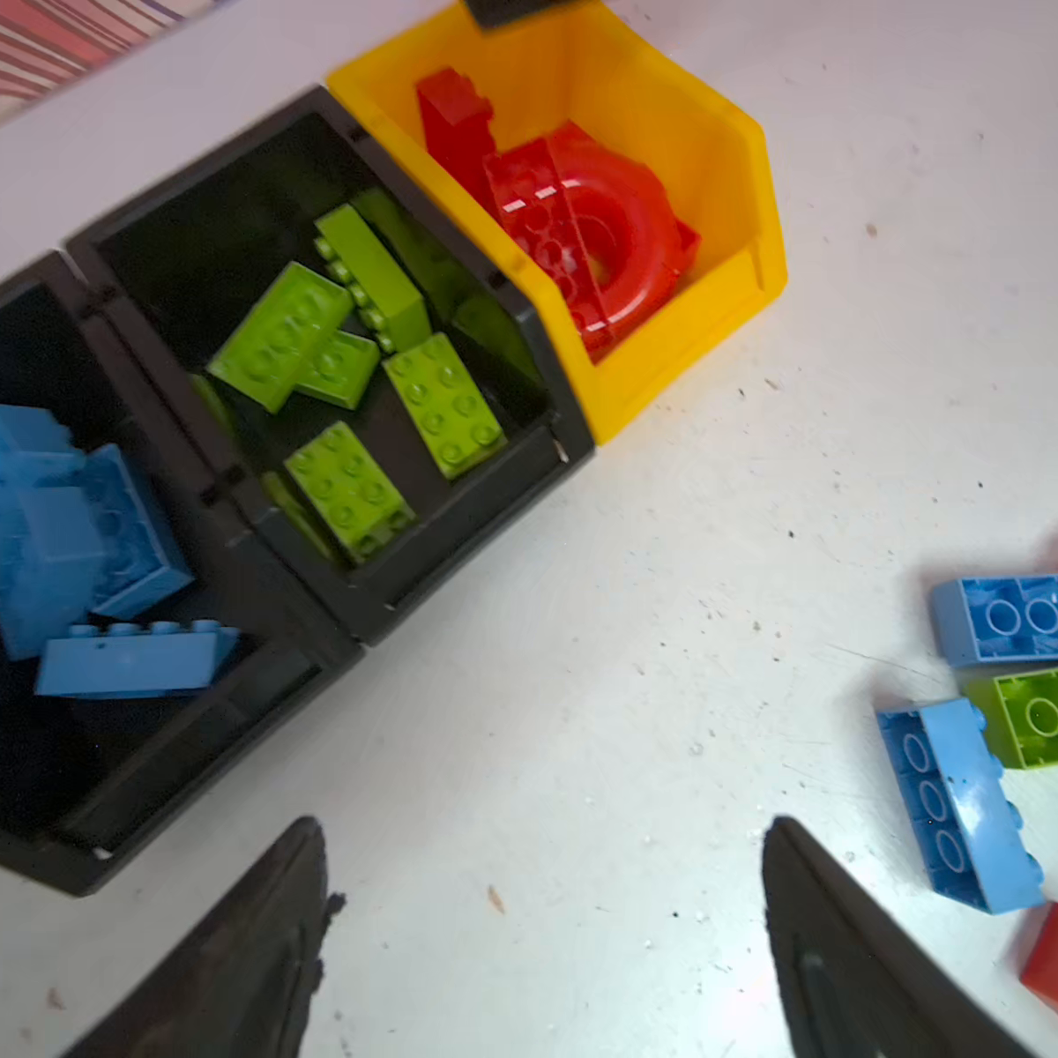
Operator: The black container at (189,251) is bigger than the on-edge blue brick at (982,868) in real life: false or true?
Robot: True.
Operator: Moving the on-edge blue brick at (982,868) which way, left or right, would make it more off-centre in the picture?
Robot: Right.
